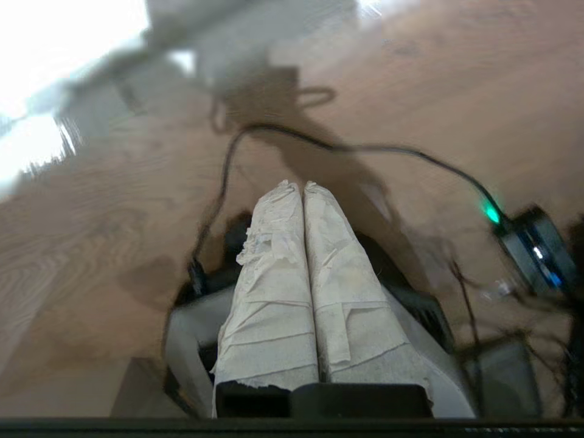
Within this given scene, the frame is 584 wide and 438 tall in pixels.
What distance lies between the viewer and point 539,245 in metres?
0.809

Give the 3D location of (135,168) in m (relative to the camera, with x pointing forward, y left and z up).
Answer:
(0.774, 0.322, 0.103)

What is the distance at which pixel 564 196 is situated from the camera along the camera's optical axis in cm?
82.4

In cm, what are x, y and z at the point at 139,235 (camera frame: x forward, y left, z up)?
(85.6, 34.8, -3.6)

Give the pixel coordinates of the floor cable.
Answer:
(337, 146)

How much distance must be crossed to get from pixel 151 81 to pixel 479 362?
40.53 inches

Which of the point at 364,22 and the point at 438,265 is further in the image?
the point at 438,265

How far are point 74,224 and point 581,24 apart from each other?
40.73 inches

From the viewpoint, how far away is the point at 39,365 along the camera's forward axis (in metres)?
1.078

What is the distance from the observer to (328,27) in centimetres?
65.2

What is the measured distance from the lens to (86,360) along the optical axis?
3.503ft

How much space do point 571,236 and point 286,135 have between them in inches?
25.59

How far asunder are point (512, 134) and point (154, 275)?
821 mm

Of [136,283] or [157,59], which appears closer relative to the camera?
[157,59]

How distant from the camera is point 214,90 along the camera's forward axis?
70.0 centimetres

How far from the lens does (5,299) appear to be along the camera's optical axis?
3.110 ft

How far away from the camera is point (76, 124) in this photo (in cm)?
72.3
